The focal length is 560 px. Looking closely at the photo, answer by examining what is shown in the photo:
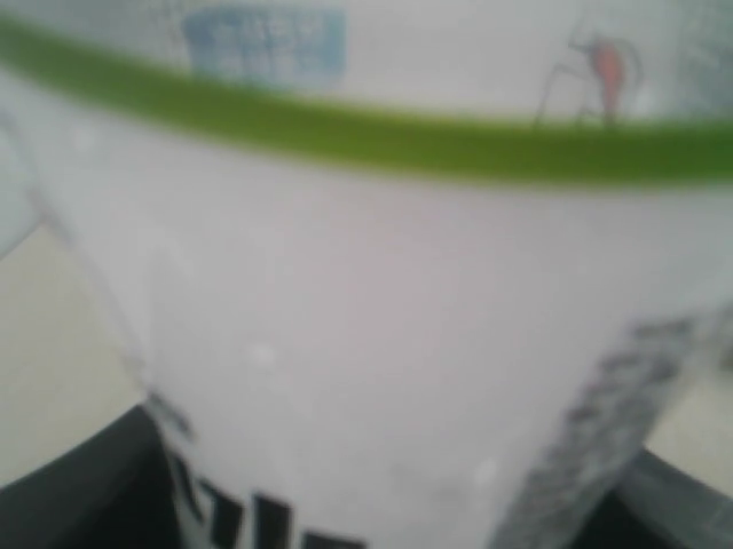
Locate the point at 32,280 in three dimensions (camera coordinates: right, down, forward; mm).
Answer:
(-164, 16, 282)

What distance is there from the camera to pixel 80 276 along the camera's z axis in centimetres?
27.4

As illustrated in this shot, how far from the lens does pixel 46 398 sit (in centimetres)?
22.2

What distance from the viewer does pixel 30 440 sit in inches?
8.20

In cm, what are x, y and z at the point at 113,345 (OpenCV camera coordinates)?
(-10.3, 4.0, 23.4)

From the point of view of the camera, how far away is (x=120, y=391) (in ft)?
0.706

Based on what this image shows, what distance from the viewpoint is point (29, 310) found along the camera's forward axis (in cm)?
26.5

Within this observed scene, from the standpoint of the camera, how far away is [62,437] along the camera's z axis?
0.674 ft

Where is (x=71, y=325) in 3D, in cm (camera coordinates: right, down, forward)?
(-12.8, 3.3, 24.9)

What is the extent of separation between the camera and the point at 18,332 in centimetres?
25.6

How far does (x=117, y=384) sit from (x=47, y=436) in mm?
28

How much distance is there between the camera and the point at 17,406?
22.3 cm

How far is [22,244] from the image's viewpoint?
30.9 centimetres

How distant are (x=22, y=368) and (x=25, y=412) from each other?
0.084ft
